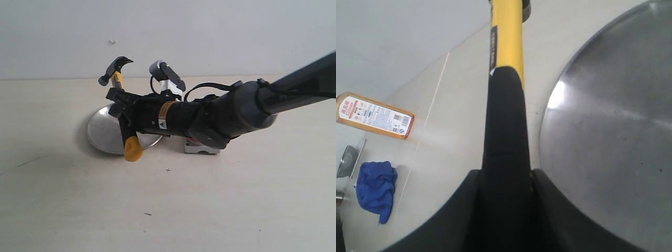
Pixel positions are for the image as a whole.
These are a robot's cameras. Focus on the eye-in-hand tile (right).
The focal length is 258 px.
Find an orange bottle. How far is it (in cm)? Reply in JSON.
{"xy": [373, 117], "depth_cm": 75.0}
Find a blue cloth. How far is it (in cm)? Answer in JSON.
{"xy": [374, 190], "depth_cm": 69.1}
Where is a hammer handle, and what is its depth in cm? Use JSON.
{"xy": [505, 105], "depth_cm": 10.8}
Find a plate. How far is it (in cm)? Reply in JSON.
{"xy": [609, 132], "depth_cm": 22.6}
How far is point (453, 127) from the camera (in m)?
0.523
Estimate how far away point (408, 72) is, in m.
0.995
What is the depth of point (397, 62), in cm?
93.8
